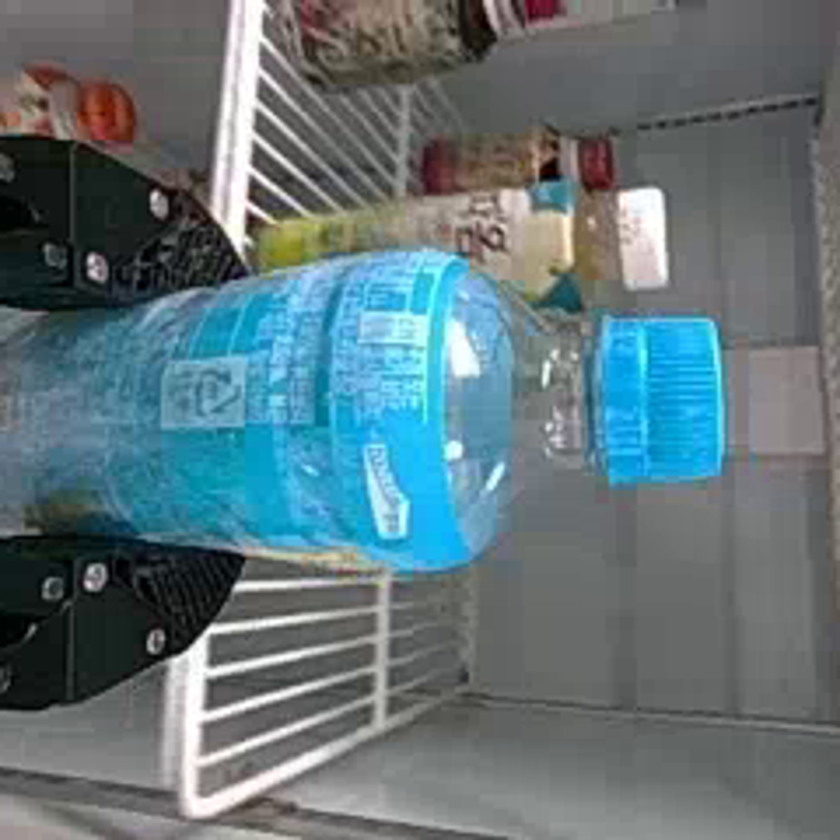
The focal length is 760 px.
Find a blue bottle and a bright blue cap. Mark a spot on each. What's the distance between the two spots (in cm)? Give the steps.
Blue bottle: at (316, 411), depth ≈ 12.6 cm
Bright blue cap: at (659, 376), depth ≈ 13.8 cm
Difference in the image plane ≈ 6.0 cm
Depth difference = 13.8 - 12.6 = 1.2 cm
Total distance = √(difference in the image plane² + depth difference²) = √(6.0² + 1.2²) = 6.1 cm
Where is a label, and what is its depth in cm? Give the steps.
Pixel: (201, 383)
Edge pixels: (204, 362), (204, 428)
Apparent size = 428 - 362 = 66 px
Real size ≈ 1.2 cm
Depth = focal length · real size / apparent size = 760 · 1.2 / 66 = 13.8 cm
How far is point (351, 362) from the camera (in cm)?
12.6
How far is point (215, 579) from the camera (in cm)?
16.5
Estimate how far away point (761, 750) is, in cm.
45.9
